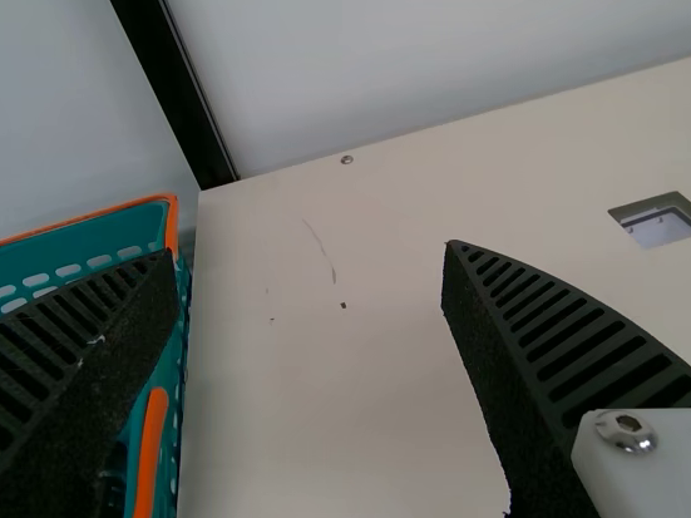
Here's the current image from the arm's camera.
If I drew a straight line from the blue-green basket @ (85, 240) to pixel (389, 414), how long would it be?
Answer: 14.1 inches.
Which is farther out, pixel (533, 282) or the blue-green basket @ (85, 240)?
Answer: The blue-green basket @ (85, 240).
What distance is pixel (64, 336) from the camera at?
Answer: 3.7 inches.
